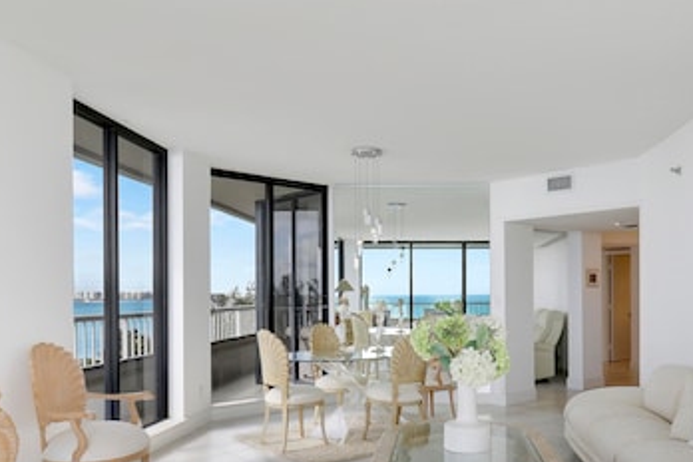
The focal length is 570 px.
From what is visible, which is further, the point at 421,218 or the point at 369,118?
the point at 421,218

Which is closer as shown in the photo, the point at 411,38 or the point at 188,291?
the point at 411,38

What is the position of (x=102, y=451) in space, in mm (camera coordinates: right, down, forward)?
(-1331, 1220, 3120)

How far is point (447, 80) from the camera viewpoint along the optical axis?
3.66m

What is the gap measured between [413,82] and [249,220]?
3.91 m

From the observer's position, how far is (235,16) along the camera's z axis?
292 centimetres

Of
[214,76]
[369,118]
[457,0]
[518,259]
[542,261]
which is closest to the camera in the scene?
[457,0]

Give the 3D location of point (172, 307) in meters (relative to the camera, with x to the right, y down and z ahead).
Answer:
(-1.60, 0.74, 5.41)

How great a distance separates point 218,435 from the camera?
5151 millimetres

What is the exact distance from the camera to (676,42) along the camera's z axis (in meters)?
3.01

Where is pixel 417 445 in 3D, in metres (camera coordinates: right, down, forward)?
(0.38, 1.15, 2.90)

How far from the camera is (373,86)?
149 inches

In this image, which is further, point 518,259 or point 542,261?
point 542,261

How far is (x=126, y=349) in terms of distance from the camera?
6202 mm

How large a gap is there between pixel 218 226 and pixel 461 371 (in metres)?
4.50

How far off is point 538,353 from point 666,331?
11.5 feet

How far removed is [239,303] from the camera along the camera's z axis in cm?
871

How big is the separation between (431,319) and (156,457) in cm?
289

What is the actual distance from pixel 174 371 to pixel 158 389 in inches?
8.4

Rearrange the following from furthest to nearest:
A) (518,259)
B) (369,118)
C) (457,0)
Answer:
(518,259) → (369,118) → (457,0)

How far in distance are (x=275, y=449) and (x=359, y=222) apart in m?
6.01

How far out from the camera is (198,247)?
18.6ft

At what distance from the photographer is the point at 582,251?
7.54 meters
